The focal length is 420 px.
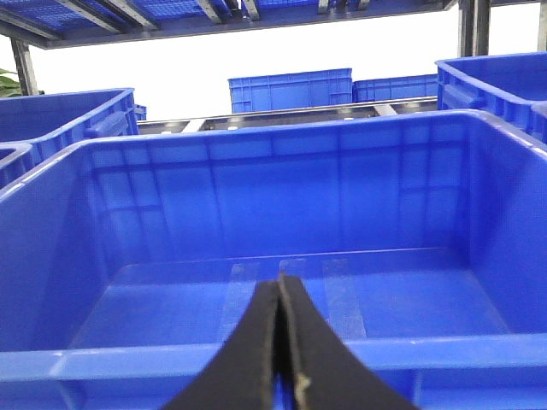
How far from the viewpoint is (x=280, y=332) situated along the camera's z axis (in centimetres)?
9.4

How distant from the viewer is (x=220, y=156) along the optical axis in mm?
455

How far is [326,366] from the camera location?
0.073 m

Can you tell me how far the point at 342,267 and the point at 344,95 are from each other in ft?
3.633

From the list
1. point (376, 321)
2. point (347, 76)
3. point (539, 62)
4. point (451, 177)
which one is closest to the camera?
point (376, 321)

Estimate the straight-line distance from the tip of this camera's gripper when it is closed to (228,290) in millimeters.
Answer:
352

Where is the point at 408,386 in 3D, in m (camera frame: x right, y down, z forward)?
(0.052, 0.072, 0.159)

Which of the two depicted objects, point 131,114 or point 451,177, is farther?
point 131,114

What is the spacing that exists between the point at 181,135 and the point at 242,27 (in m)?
1.780

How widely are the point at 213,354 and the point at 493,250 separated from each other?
1.062 feet

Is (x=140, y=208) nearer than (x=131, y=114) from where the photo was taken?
Yes

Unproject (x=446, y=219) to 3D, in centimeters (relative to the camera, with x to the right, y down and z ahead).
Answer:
(19.8, 2.8, 47.8)

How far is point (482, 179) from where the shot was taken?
411 millimetres

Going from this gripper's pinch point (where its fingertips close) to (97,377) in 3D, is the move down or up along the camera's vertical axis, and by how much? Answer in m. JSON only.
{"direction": "down", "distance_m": 0.038}

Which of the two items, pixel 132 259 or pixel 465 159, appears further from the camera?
pixel 132 259

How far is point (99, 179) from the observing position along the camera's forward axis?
46.8 cm

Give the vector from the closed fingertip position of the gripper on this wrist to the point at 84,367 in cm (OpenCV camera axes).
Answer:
(-7.6, 3.5, 4.9)

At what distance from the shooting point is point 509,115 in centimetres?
47.6

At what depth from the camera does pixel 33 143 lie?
0.473 meters

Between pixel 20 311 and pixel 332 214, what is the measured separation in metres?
0.313

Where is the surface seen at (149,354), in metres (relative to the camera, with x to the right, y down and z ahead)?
(-0.049, 0.064, 0.171)

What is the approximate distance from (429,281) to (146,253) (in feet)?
1.059

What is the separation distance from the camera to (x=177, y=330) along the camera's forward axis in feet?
1.338

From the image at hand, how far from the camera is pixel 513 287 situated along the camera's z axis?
360 millimetres

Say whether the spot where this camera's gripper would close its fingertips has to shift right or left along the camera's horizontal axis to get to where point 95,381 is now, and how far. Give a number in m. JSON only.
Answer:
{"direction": "left", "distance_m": 0.074}

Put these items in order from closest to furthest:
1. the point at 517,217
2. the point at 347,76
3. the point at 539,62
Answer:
the point at 517,217 → the point at 539,62 → the point at 347,76

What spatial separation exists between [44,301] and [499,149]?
1.372ft
